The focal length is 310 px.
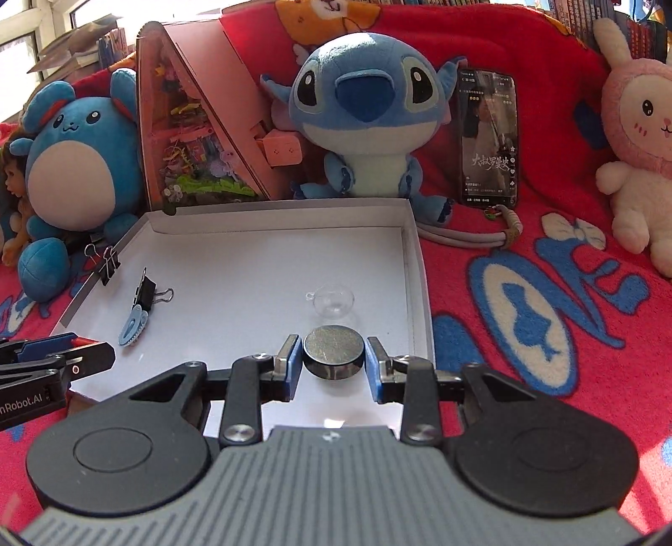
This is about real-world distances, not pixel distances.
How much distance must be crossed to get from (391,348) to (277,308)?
0.302 ft

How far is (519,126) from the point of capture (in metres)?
0.290

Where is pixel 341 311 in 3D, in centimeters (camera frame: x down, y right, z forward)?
(3.2, 0.6, 23.1)

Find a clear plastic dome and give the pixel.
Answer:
(334,300)

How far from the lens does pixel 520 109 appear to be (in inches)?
11.08

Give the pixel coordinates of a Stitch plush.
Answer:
(365, 122)

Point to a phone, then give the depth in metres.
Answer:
[487,138], 0.300 metres

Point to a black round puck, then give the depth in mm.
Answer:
(334, 353), 138 mm

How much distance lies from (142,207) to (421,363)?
0.396m

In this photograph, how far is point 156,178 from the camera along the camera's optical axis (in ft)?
1.037

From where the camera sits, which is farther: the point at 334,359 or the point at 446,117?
the point at 446,117

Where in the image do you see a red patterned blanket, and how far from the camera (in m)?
[546,327], 0.194 m

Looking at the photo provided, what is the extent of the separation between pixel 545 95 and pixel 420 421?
1.270 ft

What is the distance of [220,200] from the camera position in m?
0.319

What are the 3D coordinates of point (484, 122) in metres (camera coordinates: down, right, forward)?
(-0.163, 0.169, 0.293)

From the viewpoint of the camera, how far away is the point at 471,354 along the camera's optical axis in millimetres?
192

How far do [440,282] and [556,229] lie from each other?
0.554 ft

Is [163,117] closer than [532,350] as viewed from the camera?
No

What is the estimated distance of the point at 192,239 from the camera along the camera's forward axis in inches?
12.56

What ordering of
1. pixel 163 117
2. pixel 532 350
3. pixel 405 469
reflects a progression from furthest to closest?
1. pixel 163 117
2. pixel 532 350
3. pixel 405 469

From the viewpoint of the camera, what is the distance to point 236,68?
28.3 cm

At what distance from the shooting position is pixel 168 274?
278mm
